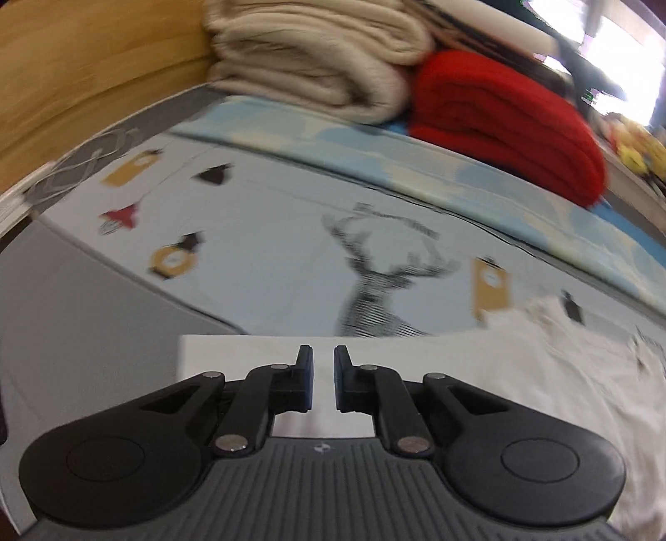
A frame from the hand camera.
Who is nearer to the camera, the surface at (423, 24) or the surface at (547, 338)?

the surface at (547, 338)

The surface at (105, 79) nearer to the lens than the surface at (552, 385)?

no

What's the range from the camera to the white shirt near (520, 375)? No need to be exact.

30 cm

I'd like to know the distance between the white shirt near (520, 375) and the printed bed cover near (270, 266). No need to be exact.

32 cm

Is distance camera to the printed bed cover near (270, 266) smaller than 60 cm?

yes

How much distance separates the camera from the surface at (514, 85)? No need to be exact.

48 cm

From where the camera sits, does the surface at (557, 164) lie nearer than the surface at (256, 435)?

no

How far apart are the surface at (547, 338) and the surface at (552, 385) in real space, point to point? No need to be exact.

7 cm

